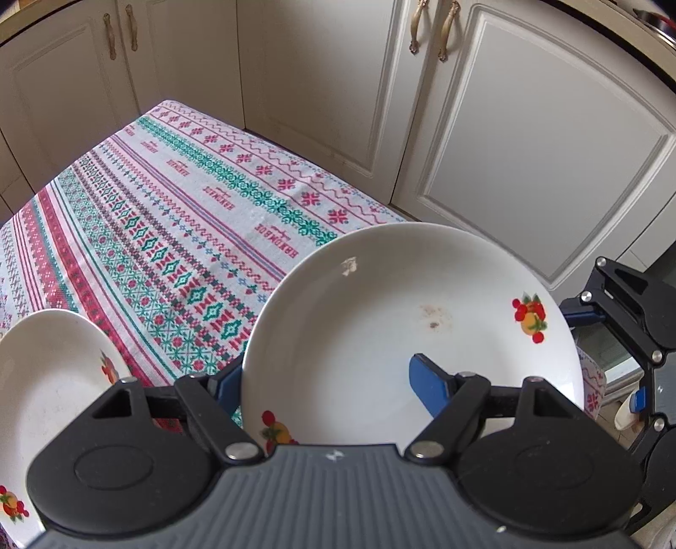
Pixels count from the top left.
how far apart the point at column 523, row 276 and the point at column 268, row 373
[a] 33.7 cm
[b] 22.2 cm
[c] 14.6 cm
[d] 9.6 cm
[c] 14.6 cm
how far apart the point at column 155, row 101 and the point at column 453, row 126
[a] 159.5 cm
[b] 317.5 cm
[c] 80.1 cm
[d] 632.0 cm
[c] 80.1 cm
how far apart the point at column 196, row 194 and the point at column 221, row 56
[a] 119.9 cm
[b] 84.6 cm
[b] 84.6 cm
Quick one: the point at column 155, row 101 nearer the lens than the point at column 453, row 126?
[a] Yes
[b] No
[b] No
Tell me how far into the scene the point at column 268, row 373 sits, measured from the camera.
[a] 22.0 cm
[b] 8.1 cm
[c] 13.3 cm
[d] 4.9 cm
[c] 13.3 cm
What's nearer the camera in this picture, the point at column 221, row 56 or the point at column 169, row 126?
[a] the point at column 221, row 56
[b] the point at column 169, row 126
[b] the point at column 169, row 126
Work out how far the point at column 196, row 194 is from the camera's viewpoint.
[a] 51.8 cm
[b] 11.4 cm
[c] 24.3 cm
[d] 5.4 cm
[c] 24.3 cm
Is the point at column 523, row 276 at less than 30 cm from the camera?
[a] No
[b] Yes
[b] Yes
